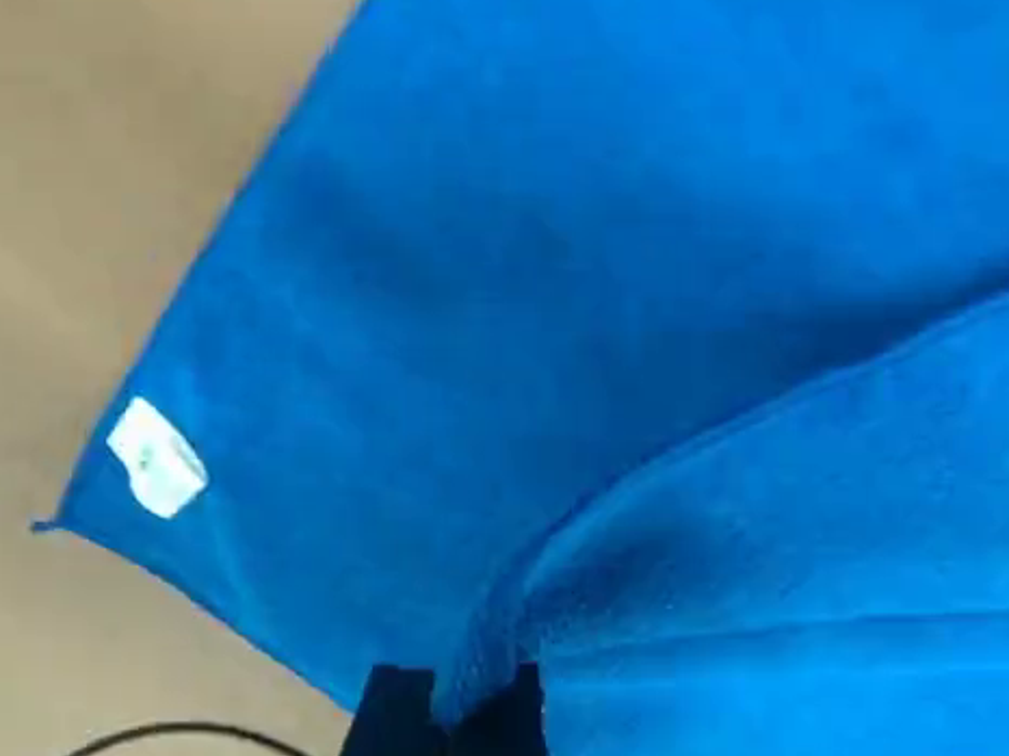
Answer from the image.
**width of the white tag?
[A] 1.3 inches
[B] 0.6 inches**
A

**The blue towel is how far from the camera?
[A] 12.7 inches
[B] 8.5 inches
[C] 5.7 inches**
B

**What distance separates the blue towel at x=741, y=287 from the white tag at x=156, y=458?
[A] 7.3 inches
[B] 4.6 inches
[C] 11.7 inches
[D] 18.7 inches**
A

